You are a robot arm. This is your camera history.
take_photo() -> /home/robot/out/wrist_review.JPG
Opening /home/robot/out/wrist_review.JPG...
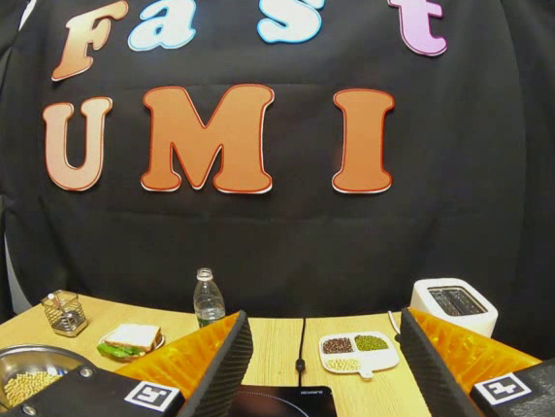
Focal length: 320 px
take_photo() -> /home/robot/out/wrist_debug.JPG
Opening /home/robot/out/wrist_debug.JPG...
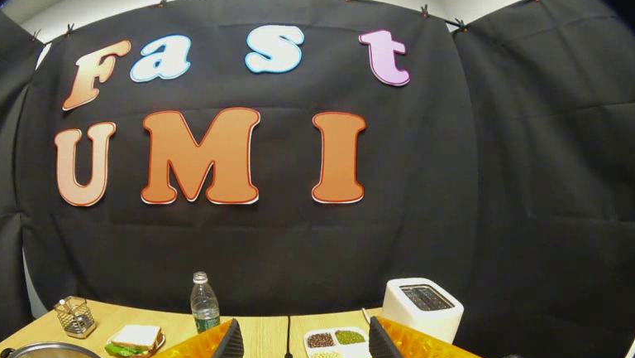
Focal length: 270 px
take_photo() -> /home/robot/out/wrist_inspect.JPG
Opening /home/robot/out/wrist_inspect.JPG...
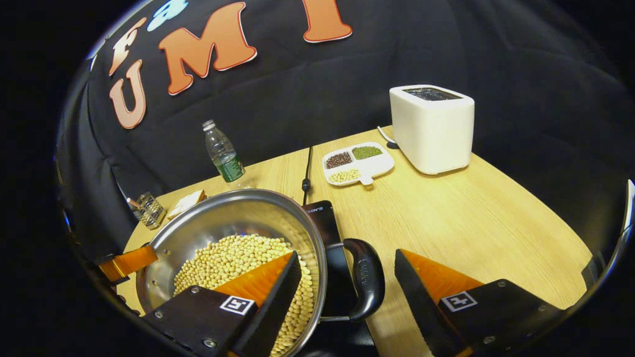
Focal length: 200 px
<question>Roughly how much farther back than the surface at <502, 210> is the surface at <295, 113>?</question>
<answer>The surface at <295, 113> is 41.1 cm farther back.</answer>
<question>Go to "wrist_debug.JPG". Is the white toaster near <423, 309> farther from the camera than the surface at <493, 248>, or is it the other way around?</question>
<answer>The surface at <493, 248> sits farther back.</answer>
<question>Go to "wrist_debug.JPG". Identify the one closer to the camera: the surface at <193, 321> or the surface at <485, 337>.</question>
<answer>Looks like the surface at <193, 321>.</answer>
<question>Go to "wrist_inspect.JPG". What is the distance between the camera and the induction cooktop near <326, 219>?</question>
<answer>Roughly 27.5 cm from the viewpoint.</answer>
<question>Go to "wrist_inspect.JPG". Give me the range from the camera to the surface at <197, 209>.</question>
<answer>Somewhere near 28.9 cm.</answer>
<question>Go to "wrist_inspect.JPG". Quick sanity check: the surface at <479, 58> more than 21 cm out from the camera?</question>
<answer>Yes.</answer>
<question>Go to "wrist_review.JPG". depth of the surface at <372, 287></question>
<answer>80.8 cm, roughly.</answer>
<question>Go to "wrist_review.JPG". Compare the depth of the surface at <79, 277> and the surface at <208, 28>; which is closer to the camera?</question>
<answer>The surface at <208, 28>.</answer>
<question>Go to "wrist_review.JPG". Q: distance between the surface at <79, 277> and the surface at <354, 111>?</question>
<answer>Roughly 102.2 cm.</answer>
